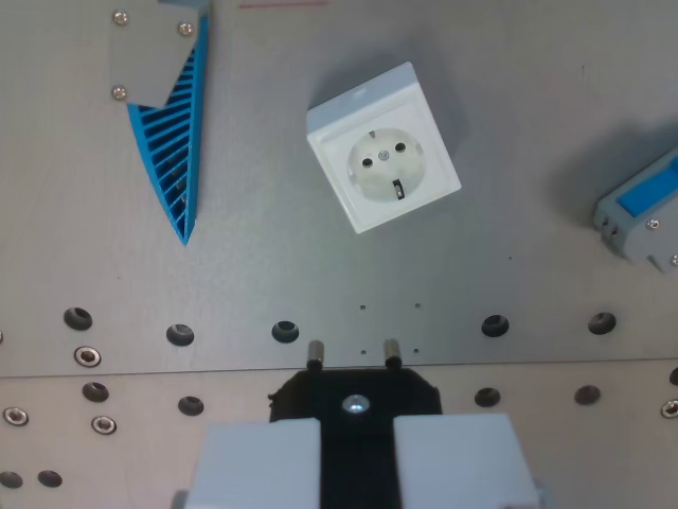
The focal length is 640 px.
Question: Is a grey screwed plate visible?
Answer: Yes.

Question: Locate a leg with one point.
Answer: Not in the image.

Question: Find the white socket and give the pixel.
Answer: (382, 148)

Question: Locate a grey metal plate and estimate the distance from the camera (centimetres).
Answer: (266, 255), 40.3 cm

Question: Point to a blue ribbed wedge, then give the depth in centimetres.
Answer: (174, 142), 33.7 cm

